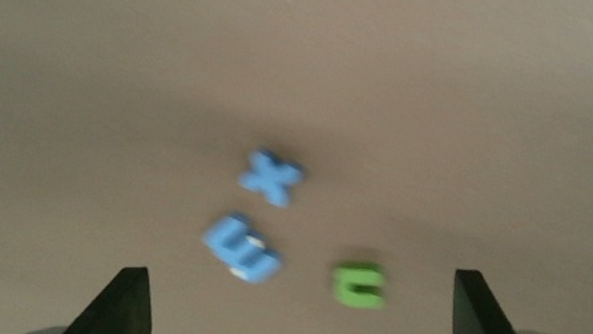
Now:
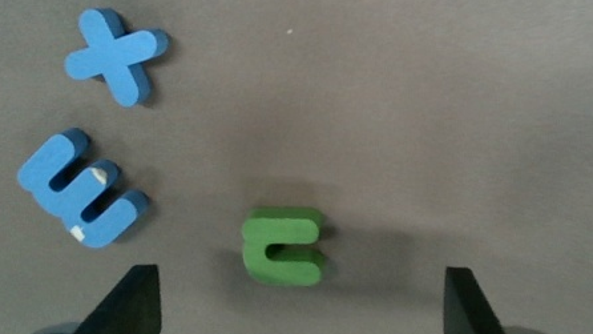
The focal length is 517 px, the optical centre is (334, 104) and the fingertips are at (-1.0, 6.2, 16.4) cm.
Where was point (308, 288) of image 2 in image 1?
[372, 309]
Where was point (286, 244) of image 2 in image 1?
[362, 284]
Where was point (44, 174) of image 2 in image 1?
[218, 238]
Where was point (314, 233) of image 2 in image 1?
[379, 279]
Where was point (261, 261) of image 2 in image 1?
[347, 294]
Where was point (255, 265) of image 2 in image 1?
[344, 296]
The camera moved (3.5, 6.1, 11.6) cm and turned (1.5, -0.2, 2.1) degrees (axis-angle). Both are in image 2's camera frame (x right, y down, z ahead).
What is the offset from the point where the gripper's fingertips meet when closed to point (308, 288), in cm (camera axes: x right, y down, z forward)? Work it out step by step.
Same point in image 1: (372, 309)
Lens distortion: small
Without the rotation = (372, 309) rotated by (-1.5, 0.2, -2.1) degrees = (382, 323)
Parallax in x = 382 - 308 = 74 px
Pixels from centre = 382 - 334 = 48 px
Depth = (focal length × move right - pixels from centre × move ahead) / parallax = (517 × 3.5 - 48 × 11.6) / 74 = (1809.5 - 556.8) / 74 = 1252.7 / 74 = 16.9 cm
Right of the camera = (x - centre x) × depth / focal length = (308 - 334) × 16.9 / 517 = -0.8 cm
Down from the camera = (y - centre y) × depth / focal length = (288 - 104) × 16.9 / 517 = 6.0 cm
Offset = (right, down, depth) - fingertips = (-0.8, 6.0, 16.9) - (-1.0, 6.2, 16.4) = (0.2, -0.2, 0.5) cm
Is that point where the fingertips would close? yes
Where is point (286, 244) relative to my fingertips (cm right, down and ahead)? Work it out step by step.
Same point in image 1: (362, 284)
Lens distortion: small
Without the rotation = (362, 284) rotated by (-1.5, 0.2, -2.1) degrees = (371, 298)
Parallax in x = 371 - 286 = 85 px
Pixels from centre = 371 - 334 = 37 px
Depth = (focal length × move right - pixels from centre × move ahead) / parallax = (517 × 3.5 - 37 × 11.6) / 85 = (1809.5 - 429.2) / 85 = 1380.3 / 85 = 16.2 cm
Right of the camera = (x - centre x) × depth / focal length = (286 - 334) × 16.2 / 517 = -1.5 cm
Down from the camera = (y - centre y) × depth / focal length = (244 - 104) × 16.2 / 517 = 4.4 cm
Offset = (right, down, depth) - fingertips = (-1.5, 4.4, 16.2) - (-1.0, 6.2, 16.4) = (-0.5, -1.8, -0.2) cm
Is that point where the fingertips would close? no
